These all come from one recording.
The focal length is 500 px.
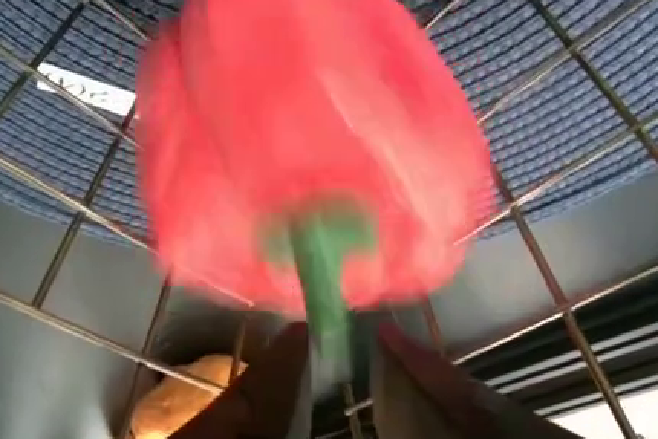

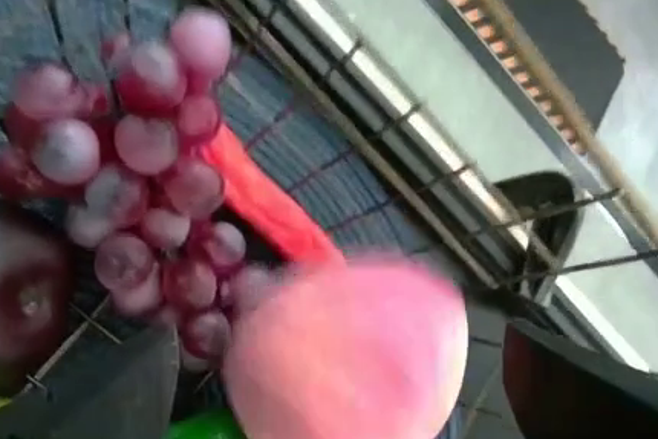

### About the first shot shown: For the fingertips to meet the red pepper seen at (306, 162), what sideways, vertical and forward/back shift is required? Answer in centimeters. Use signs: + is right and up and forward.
-1.0, 3.9, 0.7

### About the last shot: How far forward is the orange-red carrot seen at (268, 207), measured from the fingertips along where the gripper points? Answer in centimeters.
9.8

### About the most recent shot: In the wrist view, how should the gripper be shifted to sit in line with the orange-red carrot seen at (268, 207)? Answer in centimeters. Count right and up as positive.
-2.4, 0.7

